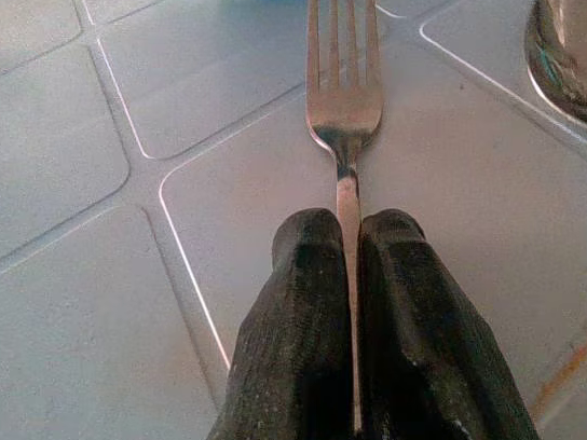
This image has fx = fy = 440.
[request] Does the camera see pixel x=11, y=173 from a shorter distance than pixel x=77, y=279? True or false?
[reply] false
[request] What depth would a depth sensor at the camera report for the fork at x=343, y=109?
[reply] 126 millimeters
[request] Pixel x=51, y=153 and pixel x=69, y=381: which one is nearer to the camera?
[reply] pixel x=69, y=381
